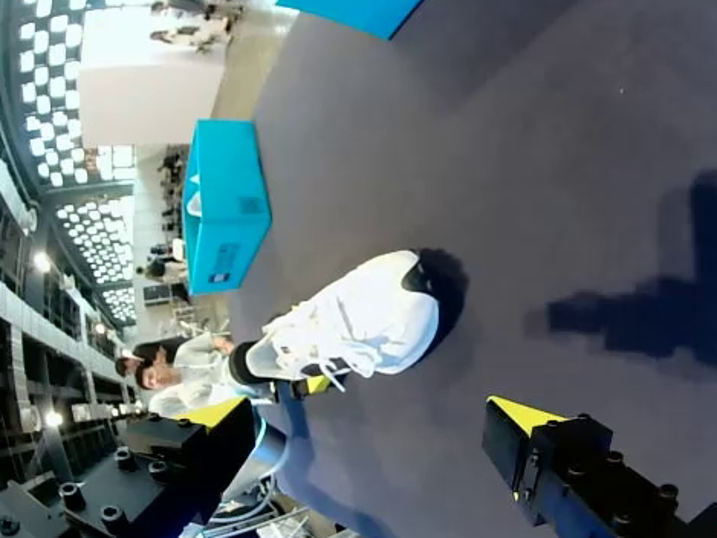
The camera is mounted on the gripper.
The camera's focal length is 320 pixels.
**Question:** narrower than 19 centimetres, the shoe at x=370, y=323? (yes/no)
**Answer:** yes

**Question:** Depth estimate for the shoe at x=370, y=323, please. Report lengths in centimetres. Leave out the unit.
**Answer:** 26.6

